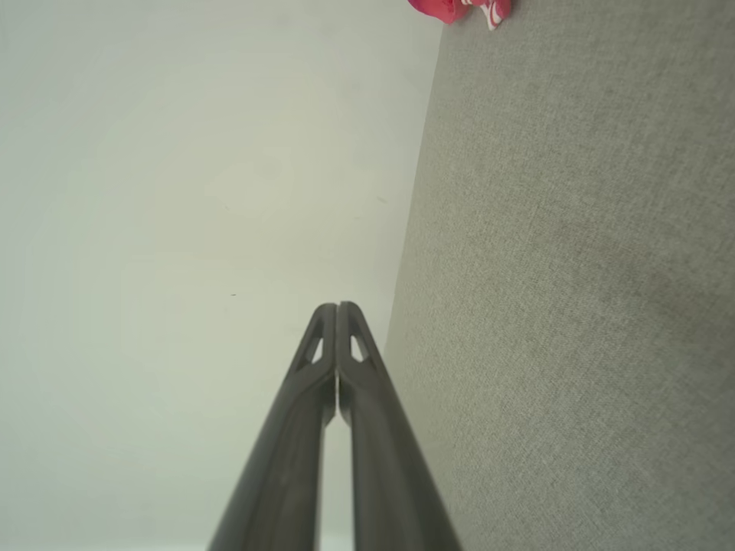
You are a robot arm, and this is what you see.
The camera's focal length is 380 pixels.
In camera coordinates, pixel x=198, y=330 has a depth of 67 cm.
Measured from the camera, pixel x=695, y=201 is 13 cm away.
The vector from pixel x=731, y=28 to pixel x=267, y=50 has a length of 51 cm.
